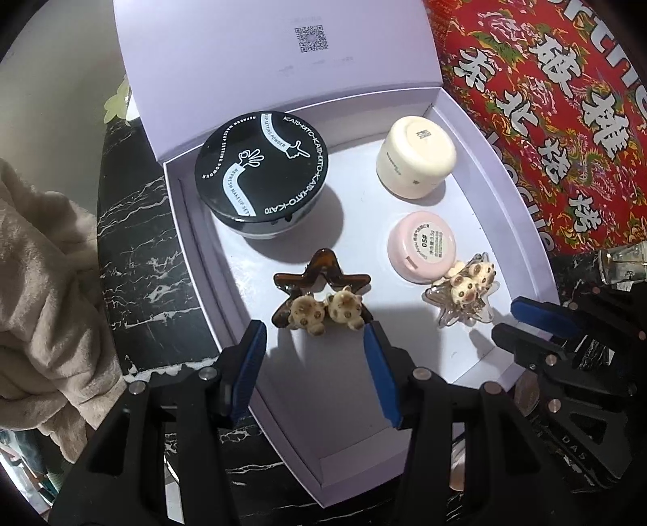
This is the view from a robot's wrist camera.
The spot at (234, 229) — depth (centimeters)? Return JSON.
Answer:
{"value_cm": 11.8}
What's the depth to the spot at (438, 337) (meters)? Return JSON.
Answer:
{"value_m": 0.166}
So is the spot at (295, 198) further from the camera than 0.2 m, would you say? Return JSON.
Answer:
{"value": false}
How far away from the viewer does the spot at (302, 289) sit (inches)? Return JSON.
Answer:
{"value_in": 5.5}
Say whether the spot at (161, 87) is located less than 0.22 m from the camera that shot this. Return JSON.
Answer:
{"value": true}
